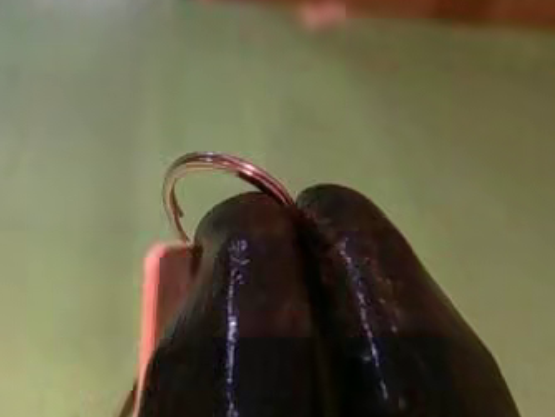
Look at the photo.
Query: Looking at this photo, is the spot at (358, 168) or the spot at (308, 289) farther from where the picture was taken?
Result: The spot at (358, 168).
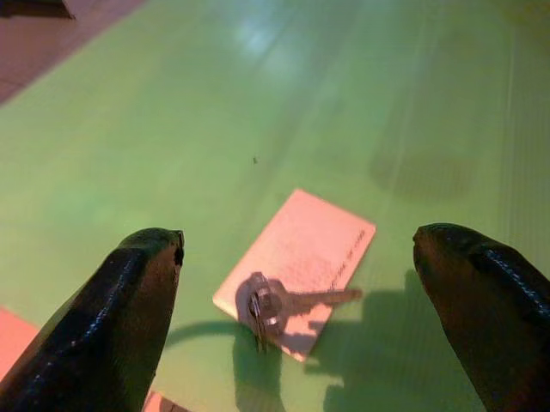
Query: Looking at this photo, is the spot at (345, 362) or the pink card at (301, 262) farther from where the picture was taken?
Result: The pink card at (301, 262).
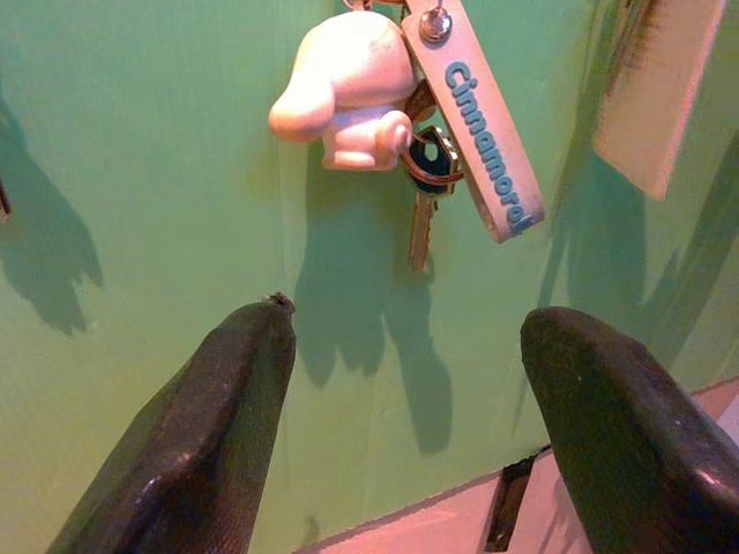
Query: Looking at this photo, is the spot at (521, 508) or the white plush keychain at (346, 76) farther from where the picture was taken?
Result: The spot at (521, 508).
